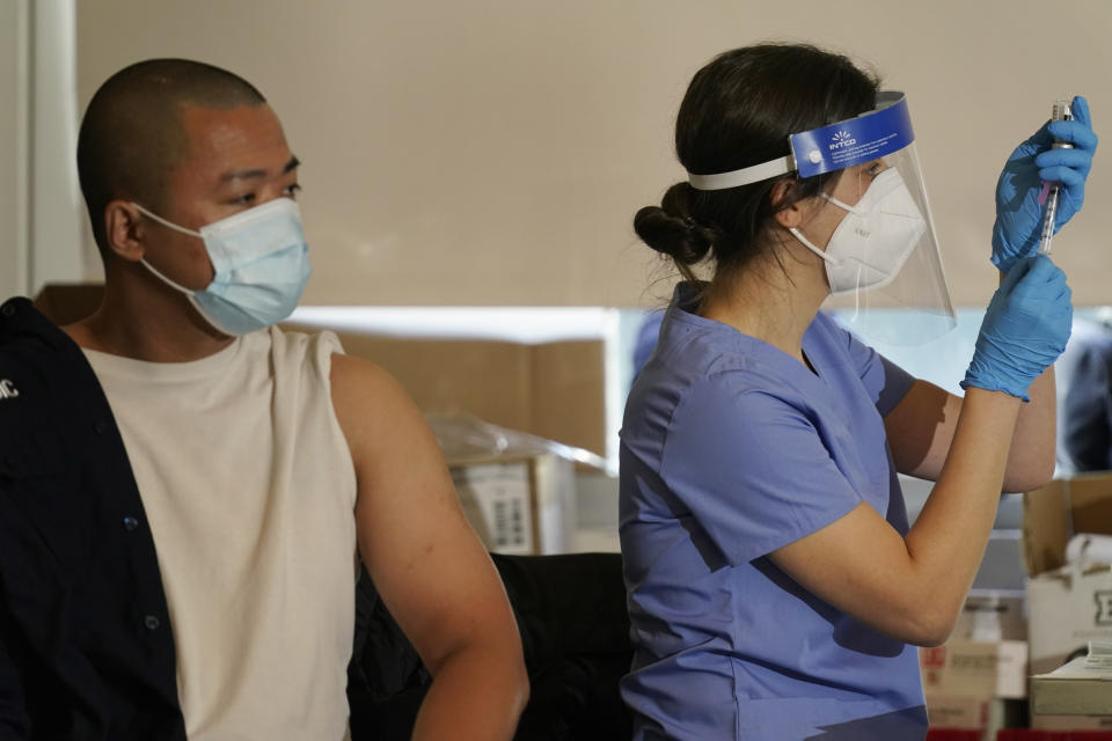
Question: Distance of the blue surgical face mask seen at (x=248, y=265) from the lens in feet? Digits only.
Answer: 5.0

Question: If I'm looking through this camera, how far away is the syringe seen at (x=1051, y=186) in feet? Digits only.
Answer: 5.0

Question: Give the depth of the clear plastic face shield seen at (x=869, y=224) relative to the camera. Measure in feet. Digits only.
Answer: 5.0

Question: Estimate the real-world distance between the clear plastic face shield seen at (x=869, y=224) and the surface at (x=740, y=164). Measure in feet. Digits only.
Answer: 0.4

